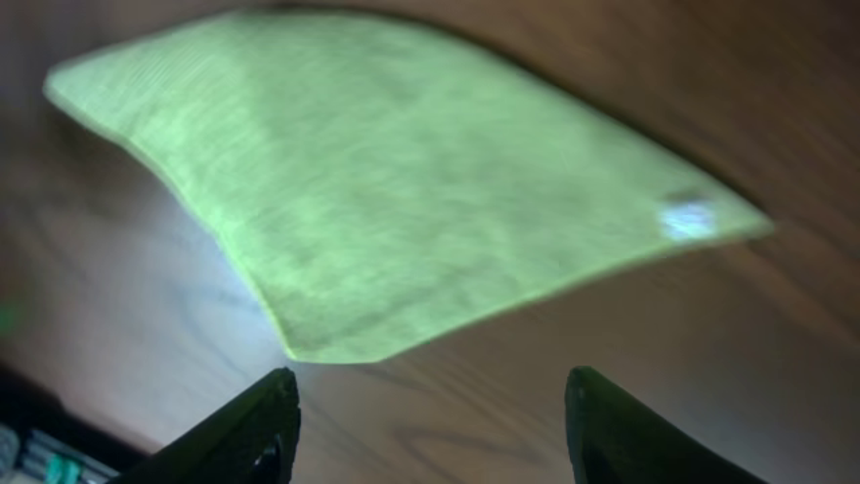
<question>Is the cloth at <410, 187> left or right of the robot hand?
[a] left
[b] right</question>
<answer>a</answer>
<question>How far ahead of your fingertips is the cloth at <410, 187>, counting only the way the gripper faces?
[a] 175 mm
[b] 88 mm
[c] 345 mm</question>
<answer>a</answer>
